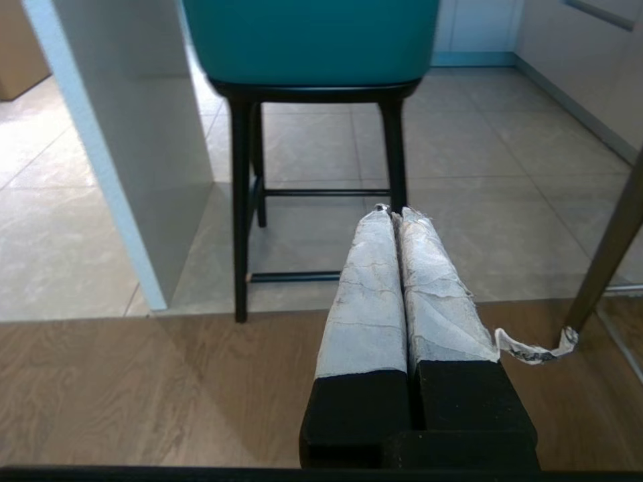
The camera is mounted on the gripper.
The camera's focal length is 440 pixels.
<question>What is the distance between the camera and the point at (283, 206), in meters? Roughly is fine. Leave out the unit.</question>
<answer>1.46</answer>
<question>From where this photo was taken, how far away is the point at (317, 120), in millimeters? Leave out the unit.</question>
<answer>2024</answer>
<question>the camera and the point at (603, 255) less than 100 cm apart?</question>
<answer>yes</answer>
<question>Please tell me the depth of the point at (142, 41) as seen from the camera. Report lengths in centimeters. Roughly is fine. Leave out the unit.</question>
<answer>99</answer>
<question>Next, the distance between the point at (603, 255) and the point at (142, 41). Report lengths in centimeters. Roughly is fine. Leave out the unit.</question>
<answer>106</answer>
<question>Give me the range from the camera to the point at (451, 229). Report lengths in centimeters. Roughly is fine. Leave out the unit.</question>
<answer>132</answer>
